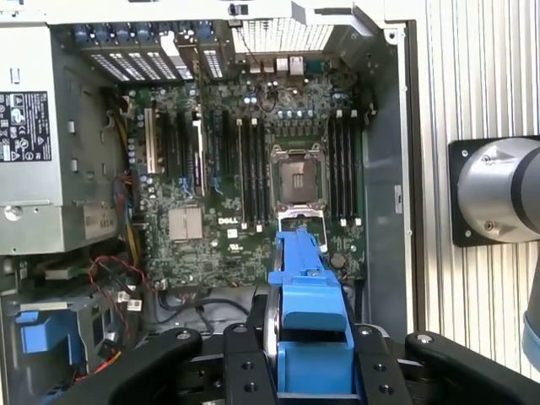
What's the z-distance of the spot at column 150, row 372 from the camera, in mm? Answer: 93 millimeters
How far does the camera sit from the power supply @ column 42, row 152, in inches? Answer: 12.1 inches
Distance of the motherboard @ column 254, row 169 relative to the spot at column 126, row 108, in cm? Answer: 18.2 centimeters
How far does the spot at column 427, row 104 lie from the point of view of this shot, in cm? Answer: 49.5 centimeters
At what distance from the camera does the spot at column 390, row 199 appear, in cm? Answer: 38.5 centimeters
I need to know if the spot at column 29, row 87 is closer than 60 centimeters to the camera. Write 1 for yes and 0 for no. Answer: 1
